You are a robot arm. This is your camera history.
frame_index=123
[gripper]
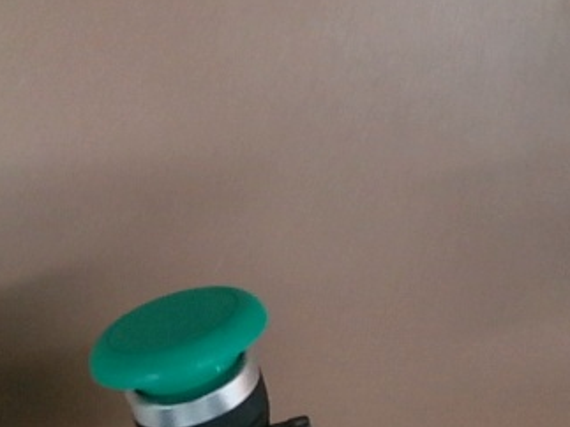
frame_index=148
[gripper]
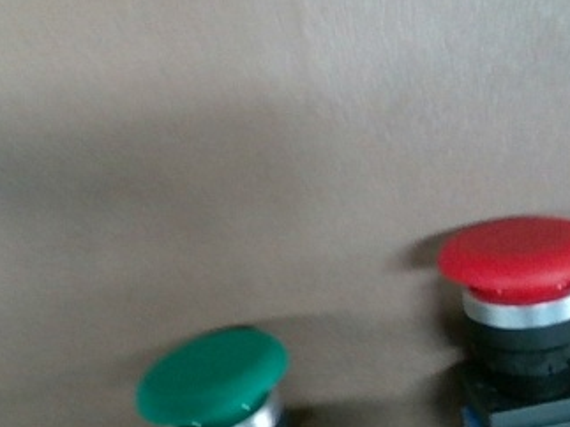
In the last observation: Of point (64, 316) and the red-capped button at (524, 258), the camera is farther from point (64, 316).
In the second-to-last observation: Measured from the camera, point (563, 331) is 36.3 cm away.
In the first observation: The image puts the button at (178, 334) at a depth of 14.1 cm.
